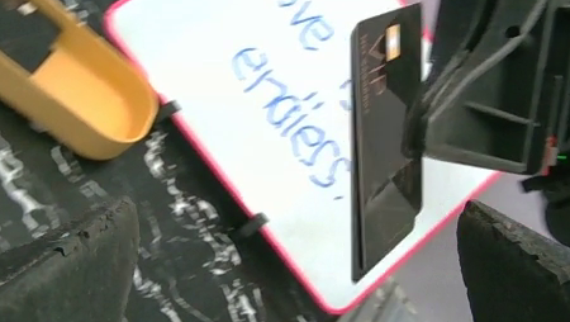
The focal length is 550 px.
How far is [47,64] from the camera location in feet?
1.679

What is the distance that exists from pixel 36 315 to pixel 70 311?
1.3cm

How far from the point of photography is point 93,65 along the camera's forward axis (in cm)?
54.0

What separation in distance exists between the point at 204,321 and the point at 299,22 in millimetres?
335

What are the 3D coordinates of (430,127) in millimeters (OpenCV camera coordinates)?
(56, -13, 210)

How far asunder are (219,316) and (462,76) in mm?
380

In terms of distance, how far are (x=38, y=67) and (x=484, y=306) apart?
1.534ft

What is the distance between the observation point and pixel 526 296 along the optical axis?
0.340 feet

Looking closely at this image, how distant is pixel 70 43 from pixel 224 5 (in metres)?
0.168

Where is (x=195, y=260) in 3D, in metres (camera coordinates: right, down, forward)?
(-0.087, 0.097, 0.545)

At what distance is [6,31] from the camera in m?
0.465

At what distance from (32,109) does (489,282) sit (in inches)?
16.77

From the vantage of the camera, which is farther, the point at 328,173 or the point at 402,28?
the point at 328,173

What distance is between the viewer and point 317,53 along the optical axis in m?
0.620

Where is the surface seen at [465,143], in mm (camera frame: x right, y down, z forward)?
(81, -8, 242)

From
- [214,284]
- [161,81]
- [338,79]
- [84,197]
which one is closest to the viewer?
[84,197]

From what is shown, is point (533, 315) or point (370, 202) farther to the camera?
point (370, 202)

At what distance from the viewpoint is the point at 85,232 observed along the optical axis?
11.8 cm

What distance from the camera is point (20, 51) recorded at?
1.542 ft

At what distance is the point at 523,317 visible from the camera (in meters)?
0.105

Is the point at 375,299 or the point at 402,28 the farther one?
the point at 375,299

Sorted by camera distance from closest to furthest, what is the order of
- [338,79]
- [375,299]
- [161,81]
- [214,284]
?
1. [214,284]
2. [161,81]
3. [338,79]
4. [375,299]

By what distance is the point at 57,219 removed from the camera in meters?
0.449
